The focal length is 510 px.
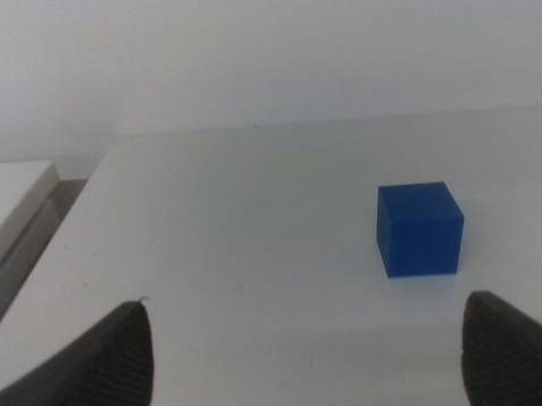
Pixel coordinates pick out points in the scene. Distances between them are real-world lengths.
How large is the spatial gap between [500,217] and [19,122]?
0.538m

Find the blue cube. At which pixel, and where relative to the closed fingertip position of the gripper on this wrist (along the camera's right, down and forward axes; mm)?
(418, 229), offset (92, -13, 227)

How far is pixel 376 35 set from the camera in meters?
0.565

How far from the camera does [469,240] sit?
0.399 m

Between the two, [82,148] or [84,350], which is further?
[82,148]

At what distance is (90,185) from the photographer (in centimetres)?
52.5

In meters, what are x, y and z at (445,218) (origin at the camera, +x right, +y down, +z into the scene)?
(0.118, 0.010, 0.344)

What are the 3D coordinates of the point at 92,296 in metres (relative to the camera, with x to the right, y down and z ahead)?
(-0.130, 0.068, 0.379)

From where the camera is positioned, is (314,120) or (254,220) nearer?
(254,220)

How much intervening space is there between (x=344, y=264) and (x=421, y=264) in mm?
57

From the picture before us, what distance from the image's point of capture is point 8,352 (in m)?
0.340

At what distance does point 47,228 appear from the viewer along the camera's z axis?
538mm

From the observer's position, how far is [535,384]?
85 mm

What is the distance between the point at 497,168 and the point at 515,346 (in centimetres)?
44.0

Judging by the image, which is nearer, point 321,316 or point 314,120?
point 321,316

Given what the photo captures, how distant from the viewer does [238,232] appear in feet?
1.419

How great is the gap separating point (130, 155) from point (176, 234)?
17.9 cm

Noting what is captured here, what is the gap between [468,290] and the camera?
353 millimetres
